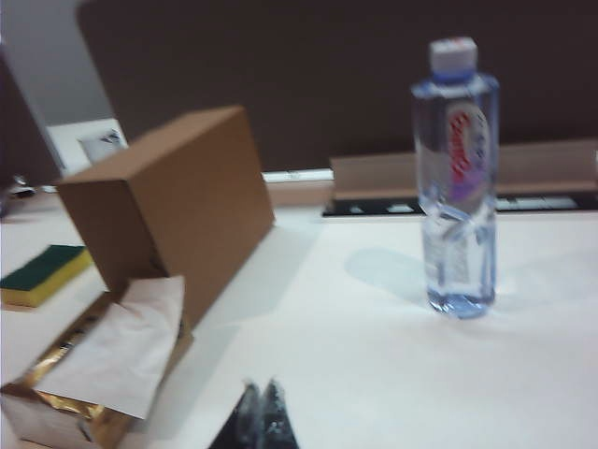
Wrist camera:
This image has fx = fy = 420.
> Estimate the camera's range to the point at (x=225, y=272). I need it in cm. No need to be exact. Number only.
51
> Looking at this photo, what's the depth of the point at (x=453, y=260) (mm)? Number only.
376
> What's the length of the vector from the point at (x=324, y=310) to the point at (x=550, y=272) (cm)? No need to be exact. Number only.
23
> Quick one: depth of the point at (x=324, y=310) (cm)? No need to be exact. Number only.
44
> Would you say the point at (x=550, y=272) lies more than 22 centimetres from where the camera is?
yes
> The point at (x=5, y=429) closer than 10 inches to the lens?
no
